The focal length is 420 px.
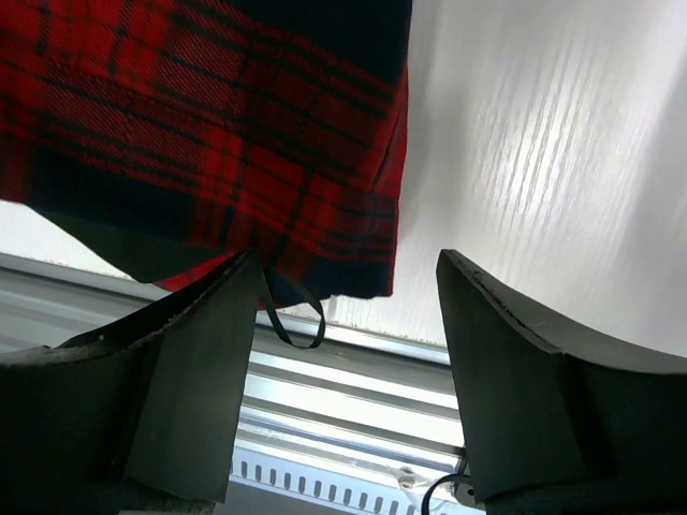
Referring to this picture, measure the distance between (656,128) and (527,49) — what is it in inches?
2.37

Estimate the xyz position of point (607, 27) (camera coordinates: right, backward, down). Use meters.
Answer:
(0.098, -0.154, -0.081)

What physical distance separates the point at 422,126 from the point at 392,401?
0.166m

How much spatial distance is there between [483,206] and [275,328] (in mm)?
139

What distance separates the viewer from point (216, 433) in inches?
4.27

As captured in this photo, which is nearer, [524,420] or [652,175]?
[524,420]

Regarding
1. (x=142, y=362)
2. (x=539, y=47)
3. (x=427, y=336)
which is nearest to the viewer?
(x=142, y=362)

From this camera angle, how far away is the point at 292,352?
26.0 cm

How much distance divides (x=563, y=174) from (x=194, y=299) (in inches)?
6.21

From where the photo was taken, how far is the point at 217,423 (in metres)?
0.109

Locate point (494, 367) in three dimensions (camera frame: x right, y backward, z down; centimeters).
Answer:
(3.5, -9.6, 2.8)

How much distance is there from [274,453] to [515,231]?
218 mm

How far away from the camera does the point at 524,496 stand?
83mm

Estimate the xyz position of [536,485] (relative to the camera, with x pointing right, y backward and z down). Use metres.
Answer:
(0.037, -0.078, 0.046)

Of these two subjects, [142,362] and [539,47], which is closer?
[142,362]

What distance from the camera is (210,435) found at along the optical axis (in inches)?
4.13

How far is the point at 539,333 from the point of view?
82 millimetres

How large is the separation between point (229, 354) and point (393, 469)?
207 mm

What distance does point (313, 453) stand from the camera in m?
0.282

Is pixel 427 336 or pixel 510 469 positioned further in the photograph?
pixel 427 336

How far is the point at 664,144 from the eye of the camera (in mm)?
165

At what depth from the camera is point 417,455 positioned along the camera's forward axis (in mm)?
267

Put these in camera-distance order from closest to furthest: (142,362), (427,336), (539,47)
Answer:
(142,362) < (539,47) < (427,336)
